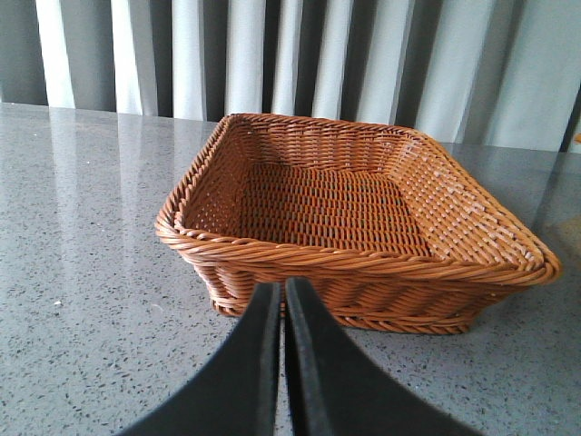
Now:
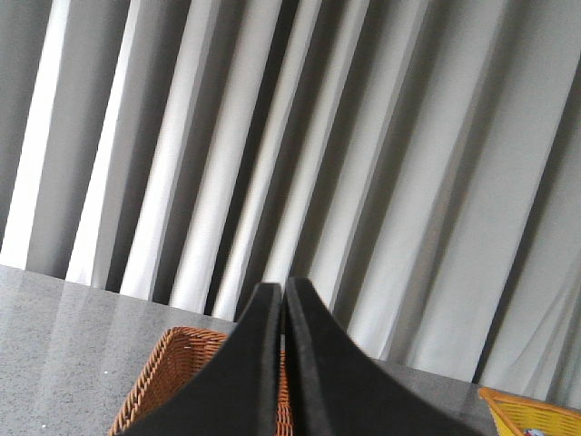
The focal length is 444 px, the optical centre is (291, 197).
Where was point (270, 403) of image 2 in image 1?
on the gripper
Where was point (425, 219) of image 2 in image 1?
out of view
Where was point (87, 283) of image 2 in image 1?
[139, 113]
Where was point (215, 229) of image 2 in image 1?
[255, 29]
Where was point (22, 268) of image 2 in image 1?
[72, 107]
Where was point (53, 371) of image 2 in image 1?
[123, 170]
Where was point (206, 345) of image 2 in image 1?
[270, 128]
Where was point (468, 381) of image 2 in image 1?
[555, 149]
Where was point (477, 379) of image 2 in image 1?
[565, 145]
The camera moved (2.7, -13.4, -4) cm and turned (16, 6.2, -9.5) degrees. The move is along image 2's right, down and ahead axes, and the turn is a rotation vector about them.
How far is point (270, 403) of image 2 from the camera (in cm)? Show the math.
Match in image 1: it moves with the camera, so can't triangulate
Estimated depth ≈ 6.8 cm
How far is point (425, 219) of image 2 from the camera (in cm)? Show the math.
Match in image 1: out of view, so can't triangulate
Estimated depth ≈ 79.3 cm
